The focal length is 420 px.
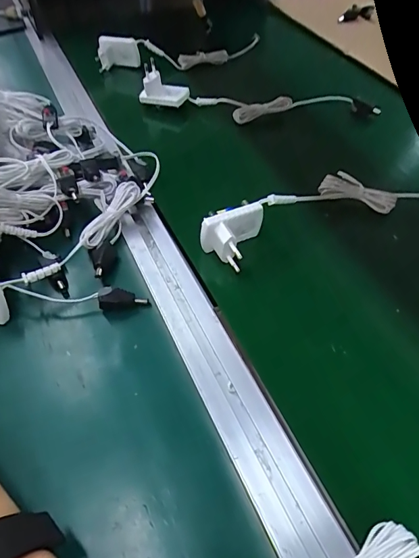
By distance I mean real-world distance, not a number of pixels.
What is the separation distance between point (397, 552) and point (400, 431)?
0.27m

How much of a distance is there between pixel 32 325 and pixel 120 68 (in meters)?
0.46

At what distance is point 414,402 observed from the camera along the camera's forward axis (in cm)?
46.6

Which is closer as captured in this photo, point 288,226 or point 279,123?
point 288,226

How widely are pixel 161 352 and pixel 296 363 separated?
185 mm

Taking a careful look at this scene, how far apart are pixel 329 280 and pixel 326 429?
0.557 feet

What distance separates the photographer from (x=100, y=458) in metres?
0.27

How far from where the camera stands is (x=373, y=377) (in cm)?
46.3

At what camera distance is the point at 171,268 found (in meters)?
0.37

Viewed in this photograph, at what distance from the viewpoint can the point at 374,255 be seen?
17.11 inches

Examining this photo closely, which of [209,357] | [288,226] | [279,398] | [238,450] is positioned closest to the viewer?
[238,450]

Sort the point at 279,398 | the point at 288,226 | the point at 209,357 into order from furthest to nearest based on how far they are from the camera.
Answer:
the point at 279,398 > the point at 288,226 > the point at 209,357

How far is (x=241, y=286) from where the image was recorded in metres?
0.41

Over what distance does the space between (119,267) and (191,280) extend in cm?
6.7

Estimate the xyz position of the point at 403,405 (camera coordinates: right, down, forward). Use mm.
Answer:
(217, 142, 466)

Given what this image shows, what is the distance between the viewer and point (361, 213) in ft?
1.40

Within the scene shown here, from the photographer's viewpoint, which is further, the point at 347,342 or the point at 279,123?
the point at 279,123

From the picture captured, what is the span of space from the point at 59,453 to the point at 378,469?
0.35 metres

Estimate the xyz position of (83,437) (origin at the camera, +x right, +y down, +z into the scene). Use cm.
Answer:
(-8.4, 10.6, 27.8)

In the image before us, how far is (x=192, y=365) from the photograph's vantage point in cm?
30.8

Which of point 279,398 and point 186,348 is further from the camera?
point 279,398

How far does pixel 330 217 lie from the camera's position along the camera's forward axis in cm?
42.5

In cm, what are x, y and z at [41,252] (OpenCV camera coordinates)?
(-14.5, -2.3, 35.9)
